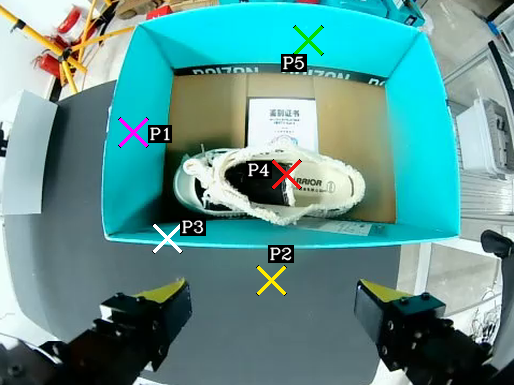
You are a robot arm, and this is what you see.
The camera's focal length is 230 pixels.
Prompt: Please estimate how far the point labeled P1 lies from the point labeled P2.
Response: 0.300 meters.

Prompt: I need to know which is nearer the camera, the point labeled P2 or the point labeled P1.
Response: The point labeled P1.

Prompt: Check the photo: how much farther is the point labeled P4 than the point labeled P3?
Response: 0.069 meters.

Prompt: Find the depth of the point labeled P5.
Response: 0.269 meters.

